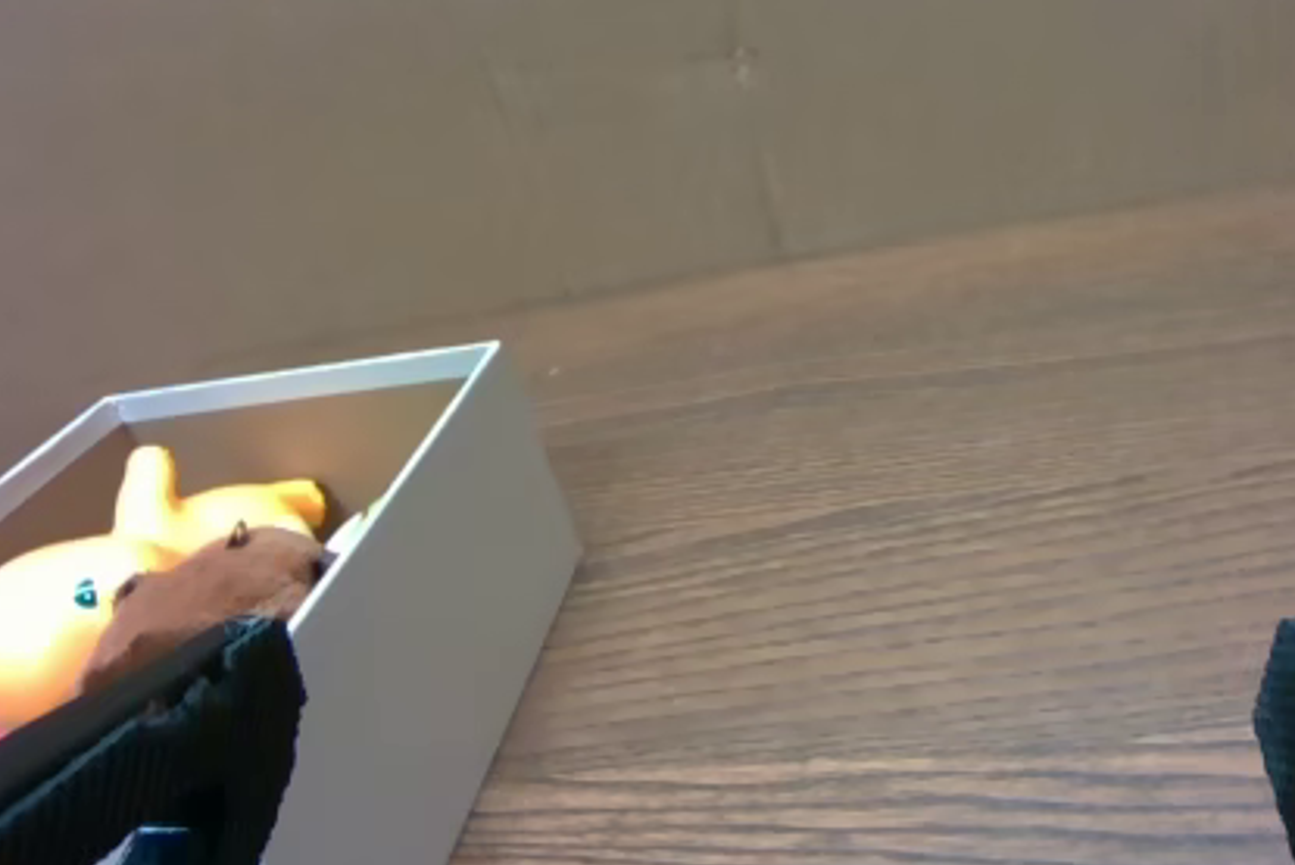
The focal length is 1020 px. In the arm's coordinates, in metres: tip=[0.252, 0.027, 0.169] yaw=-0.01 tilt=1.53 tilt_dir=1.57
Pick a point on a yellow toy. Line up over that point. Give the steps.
Yellow toy: at (35, 610)
Where the gripper would land: below the picture
Gap right in the picture ≈ -0.248 m
Gap up in the picture ≈ 0.159 m
Picture right, in the arm's axes = (cos(yaw), sin(yaw)) = (cos(-0.01), sin(-0.01)) = (1.000, -0.010)
Picture up, in the arm's axes = (-sin(yaw), cos(yaw)) = (0.010, 1.000)
Move = gap right · picture right + gap up · picture up = -0.248 · (1.000, -0.010) + 0.159 · (0.010, 1.000) = (-0.246, 0.161) m
Target = tip + move = (0.252, 0.027) + (-0.246, 0.161) = (0.006, 0.188) m
Distance to move = √((-0.246)² + 0.161²) = 0.294 m
Lined up to begin with (within 0.02 m)? 0.294 ≥ 0.02, so no
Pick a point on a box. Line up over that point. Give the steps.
Box: at (410, 632)
Where the gripper would land: below the picture
Gap right in the picture ≈ -0.135 m
Gap up in the picture ≈ 0.152 m
Picture right, in the arm's axes = (cos(yaw), sin(yaw)) = (cos(-0.01), sin(-0.01)) = (1.000, -0.010)
Picture up, in the arm's axes = (-sin(yaw), cos(yaw)) = (0.010, 1.000)
Move = gap right · picture right + gap up · picture up = -0.135 · (1.000, -0.010) + 0.152 · (0.010, 1.000) = (-0.133, 0.153) m
Target = tip + move = (0.252, 0.027) + (-0.133, 0.153) = (0.119, 0.180) m
Distance to move = √((-0.133)² + 0.153²) = 0.203 m
Lined up to begin with (within 0.02 m)? 0.203 ≥ 0.02, so no
